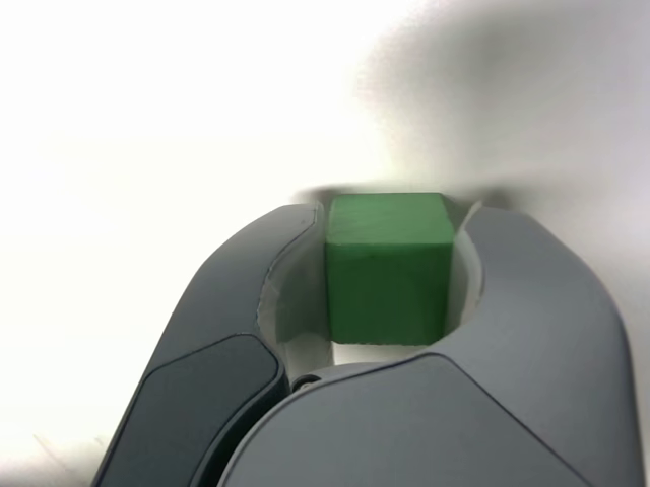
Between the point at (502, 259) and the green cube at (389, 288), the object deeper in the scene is the green cube at (389, 288).
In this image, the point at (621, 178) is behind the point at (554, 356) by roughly 0.07 m.
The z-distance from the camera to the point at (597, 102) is 0.13 m.
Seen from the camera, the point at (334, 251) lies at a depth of 0.12 m.
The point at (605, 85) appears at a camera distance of 0.12 m.
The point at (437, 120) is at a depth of 0.13 m.
